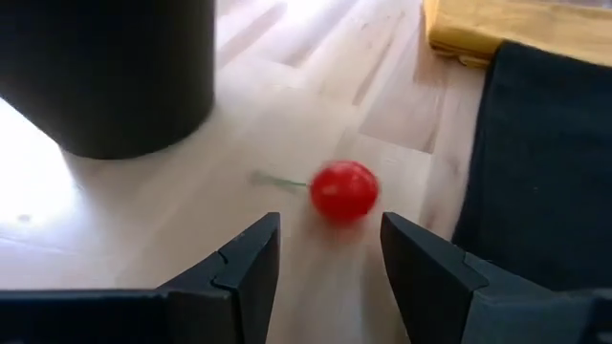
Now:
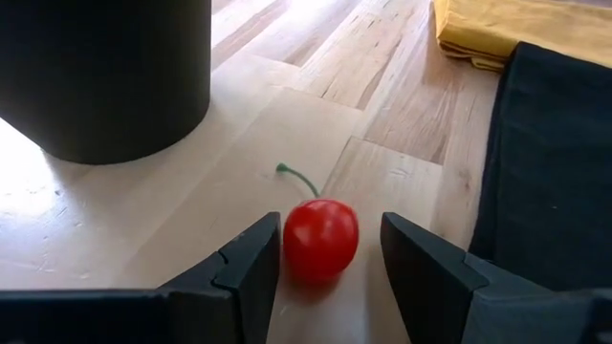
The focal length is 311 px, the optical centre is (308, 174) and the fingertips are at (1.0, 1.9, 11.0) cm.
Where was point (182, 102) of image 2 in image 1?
[186, 102]
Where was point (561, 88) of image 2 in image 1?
[543, 82]
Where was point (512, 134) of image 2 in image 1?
[496, 126]
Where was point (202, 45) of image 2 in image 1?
[205, 46]
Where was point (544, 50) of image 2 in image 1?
[527, 47]
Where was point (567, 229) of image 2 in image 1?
[547, 212]
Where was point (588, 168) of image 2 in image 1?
[568, 156]
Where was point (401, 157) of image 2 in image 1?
[393, 147]
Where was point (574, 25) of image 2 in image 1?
[556, 24]
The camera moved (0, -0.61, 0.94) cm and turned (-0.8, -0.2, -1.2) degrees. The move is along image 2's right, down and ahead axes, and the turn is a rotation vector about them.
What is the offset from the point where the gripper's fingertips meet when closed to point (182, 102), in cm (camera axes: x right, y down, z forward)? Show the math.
Same point in image 1: (186, 102)
Lens distortion: small
Corrected for the turn = (186, 102) rotated by (0.8, 0.2, 1.2) degrees = (188, 95)
Parallax in y = 95 − 102 = -7 px, too small to triangulate
Estimated depth ≈ 12.8 cm
Right of the camera = (x − centre x) × depth ÷ focal length = (182 − 308) × 12.8 ÷ 311 = -5.2 cm
Down from the camera = (y − centre y) × depth ÷ focal length = (102 − 174) × 12.8 ÷ 311 = -3.0 cm
From the fingertips = (right, down, depth) − fingertips = (-5.2, -3.0, 12.8) − (1.0, 1.9, 11.0) = (-6.2, -4.9, 1.8) cm
Is that point where the fingertips would close? no
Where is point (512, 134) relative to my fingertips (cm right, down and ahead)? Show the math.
Same point in image 1: (496, 126)
Lens distortion: small
Corrected for the turn = (496, 126) rotated by (0.8, 0.2, 1.2) degrees = (499, 125)
Parallax in x = 499 − 512 = -13 px
Pixels from centre = 499 − 308 = 191 px
Depth = (focal length × move right − pixels from centre × move ahead) ÷ parallax = (311 × 0 − 191 × 0.94) ÷ (-13) = (0 − 179.54) ÷ (-13) = -179.54 ÷ (-13) = 13.8 cm
Right of the camera ≈ 9.2 cm
Down from the camera ≈ -1.8 cm
From the fingertips = (right, down, depth) − fingertips = (9.2, -1.8, 13.8) − (1.0, 1.9, 11.0) = (8.2, -3.7, 2.8) cm
Is that point where the fingertips would close? no
